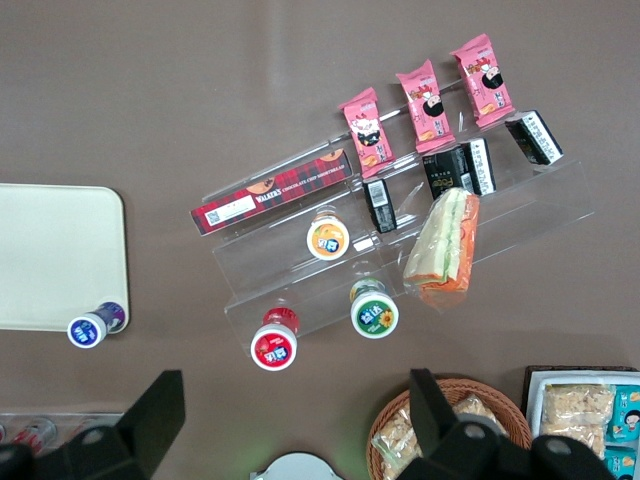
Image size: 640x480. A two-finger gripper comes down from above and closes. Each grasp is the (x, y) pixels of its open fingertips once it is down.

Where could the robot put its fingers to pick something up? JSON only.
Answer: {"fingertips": [[265, 172], [281, 211]]}

